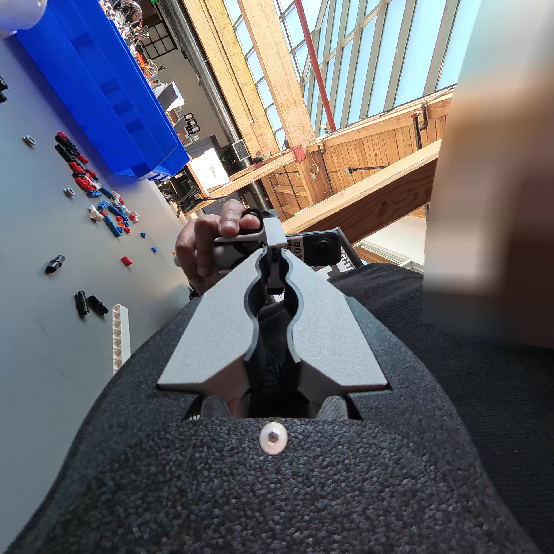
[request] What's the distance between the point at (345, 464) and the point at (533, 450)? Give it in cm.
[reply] approximately 23.6cm
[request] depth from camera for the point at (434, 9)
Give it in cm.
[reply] approximately 334.0cm
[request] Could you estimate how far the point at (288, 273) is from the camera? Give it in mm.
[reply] approximately 112mm
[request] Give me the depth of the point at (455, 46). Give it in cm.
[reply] approximately 307.6cm
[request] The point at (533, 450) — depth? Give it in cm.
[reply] approximately 17.3cm
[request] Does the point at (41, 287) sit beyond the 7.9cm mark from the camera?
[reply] yep
